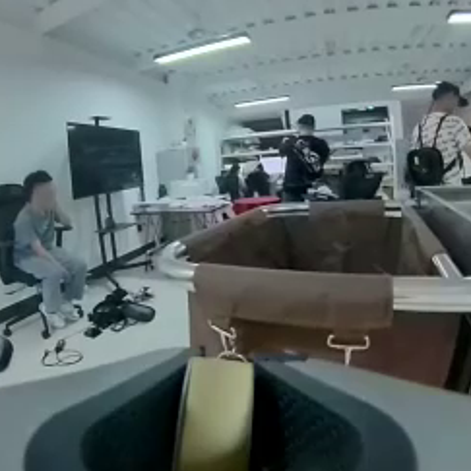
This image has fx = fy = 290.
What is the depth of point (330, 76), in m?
4.485
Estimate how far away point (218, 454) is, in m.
0.072
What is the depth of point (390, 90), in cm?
442.1
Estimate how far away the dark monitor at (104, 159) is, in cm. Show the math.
True size ≈ 78.7 cm
Endpoints: (102, 127), (108, 193)
Size in pixels = sqrt((108 - 102)^2 + (193 - 127)^2) = 66 px
Depth = focal length * true size / size in pixels = 290 * 78.7 / 66 = 345.8 cm
